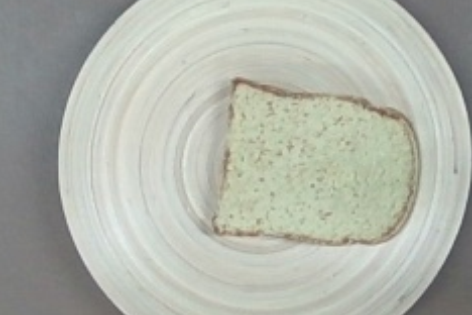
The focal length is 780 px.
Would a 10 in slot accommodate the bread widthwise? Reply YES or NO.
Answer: YES.
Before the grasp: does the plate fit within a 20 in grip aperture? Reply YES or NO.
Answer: YES.
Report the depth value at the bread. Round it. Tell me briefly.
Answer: Roughly 23 in.
